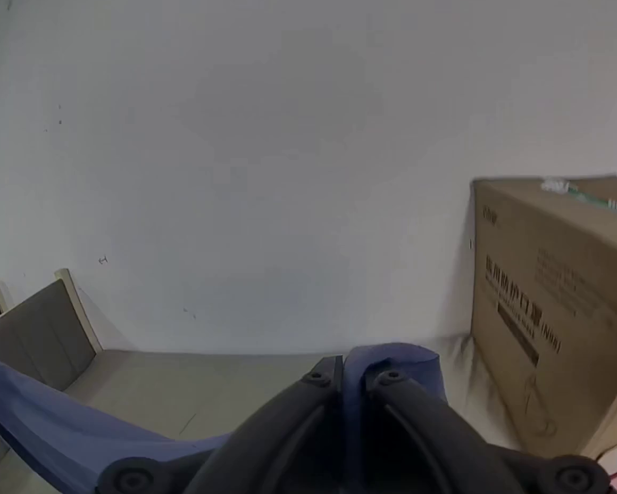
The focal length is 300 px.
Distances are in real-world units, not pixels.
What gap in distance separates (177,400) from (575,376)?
3.174 feet

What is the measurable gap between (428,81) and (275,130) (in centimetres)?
41.3

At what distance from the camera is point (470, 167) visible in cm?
69.7

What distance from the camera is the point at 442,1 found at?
55.1 cm

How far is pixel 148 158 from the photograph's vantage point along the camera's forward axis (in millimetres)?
821

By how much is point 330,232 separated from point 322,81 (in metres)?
0.400

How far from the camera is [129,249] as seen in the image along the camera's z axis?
93.4cm

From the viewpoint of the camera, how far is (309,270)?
0.855 m

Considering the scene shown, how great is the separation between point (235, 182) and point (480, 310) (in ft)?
2.546

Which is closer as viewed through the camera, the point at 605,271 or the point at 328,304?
the point at 605,271

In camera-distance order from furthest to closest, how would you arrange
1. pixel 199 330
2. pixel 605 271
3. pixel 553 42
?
pixel 199 330
pixel 553 42
pixel 605 271

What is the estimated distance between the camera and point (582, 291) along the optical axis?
0.301m

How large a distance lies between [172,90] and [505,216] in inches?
36.47

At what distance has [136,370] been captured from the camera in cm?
95.2

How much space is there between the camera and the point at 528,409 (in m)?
0.444

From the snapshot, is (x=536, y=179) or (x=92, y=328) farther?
(x=92, y=328)

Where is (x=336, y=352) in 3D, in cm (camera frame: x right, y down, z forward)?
(8.4, 33.7, 92.9)

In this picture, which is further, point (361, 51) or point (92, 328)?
point (92, 328)

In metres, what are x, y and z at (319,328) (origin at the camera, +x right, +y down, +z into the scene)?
(0.032, 0.250, 0.910)

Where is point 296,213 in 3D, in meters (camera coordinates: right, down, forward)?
(-0.033, -0.089, 0.808)

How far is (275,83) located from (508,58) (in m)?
0.629

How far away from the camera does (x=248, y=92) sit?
0.720 metres

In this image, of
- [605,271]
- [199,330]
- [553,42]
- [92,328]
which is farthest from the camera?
[92,328]
